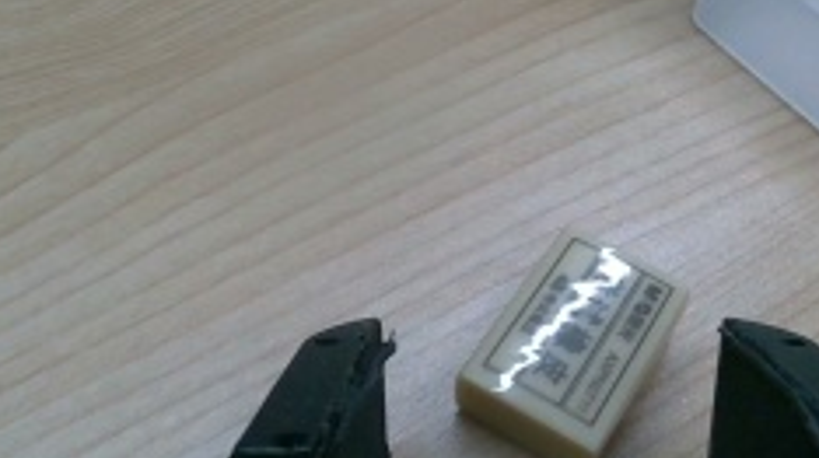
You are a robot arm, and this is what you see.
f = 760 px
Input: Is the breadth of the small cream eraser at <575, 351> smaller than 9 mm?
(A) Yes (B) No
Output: (B) No
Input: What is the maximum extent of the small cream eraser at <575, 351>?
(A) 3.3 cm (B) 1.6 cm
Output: (A) 3.3 cm
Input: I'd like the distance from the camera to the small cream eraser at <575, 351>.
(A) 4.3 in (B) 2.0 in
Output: (A) 4.3 in
